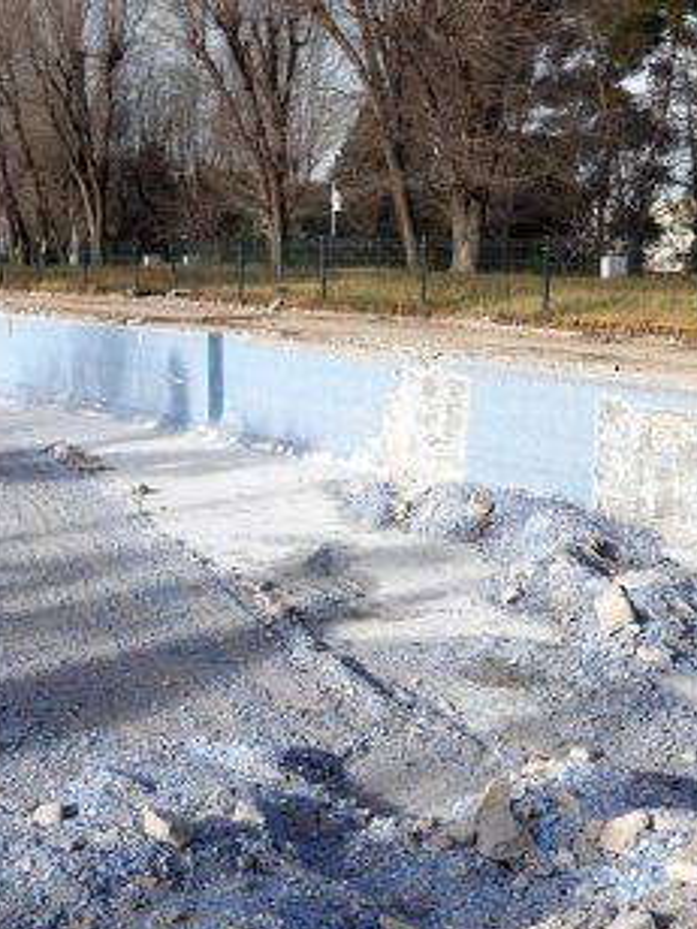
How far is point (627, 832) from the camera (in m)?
6.332
